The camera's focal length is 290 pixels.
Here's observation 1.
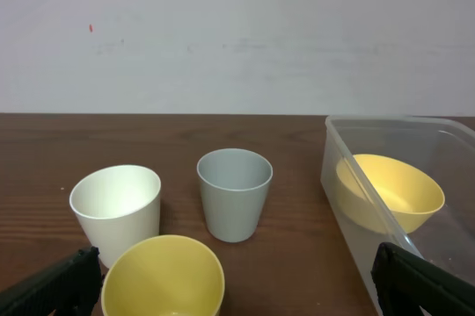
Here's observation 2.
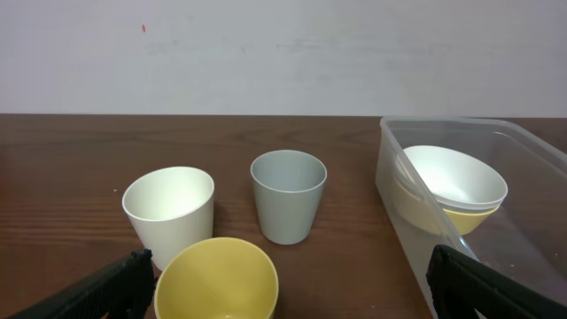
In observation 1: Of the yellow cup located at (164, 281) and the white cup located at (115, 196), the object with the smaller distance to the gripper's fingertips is the yellow cup.
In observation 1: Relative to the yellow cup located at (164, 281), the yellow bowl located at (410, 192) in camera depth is farther.
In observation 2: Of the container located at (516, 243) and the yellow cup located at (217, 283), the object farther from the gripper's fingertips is the container.
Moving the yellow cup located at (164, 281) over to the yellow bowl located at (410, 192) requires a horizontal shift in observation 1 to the right.
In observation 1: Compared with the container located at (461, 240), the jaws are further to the left in the image.
